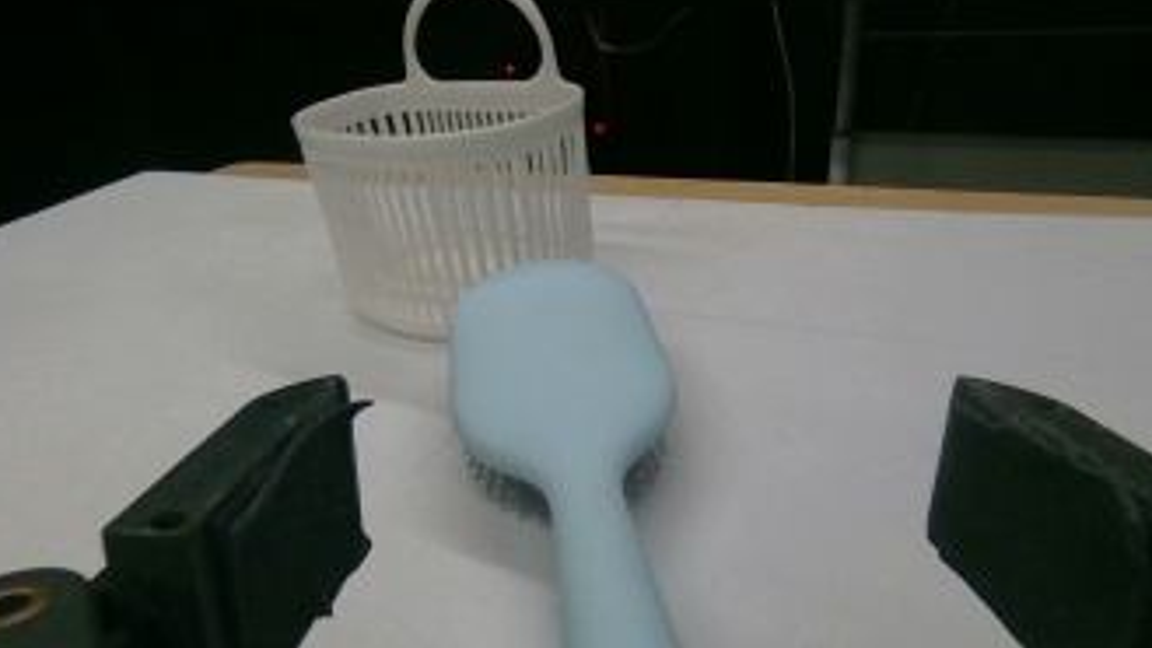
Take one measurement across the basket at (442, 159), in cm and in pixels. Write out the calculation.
Actual size ~ 12.5 cm
Edge pixels: (327, 218), (575, 88)
Size in pixels = sqrt((575 - 327)**2 + (218 - 88)**2) = 280 px
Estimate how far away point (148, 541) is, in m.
0.063
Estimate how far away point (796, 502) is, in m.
0.237
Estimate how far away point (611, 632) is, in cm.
15.6
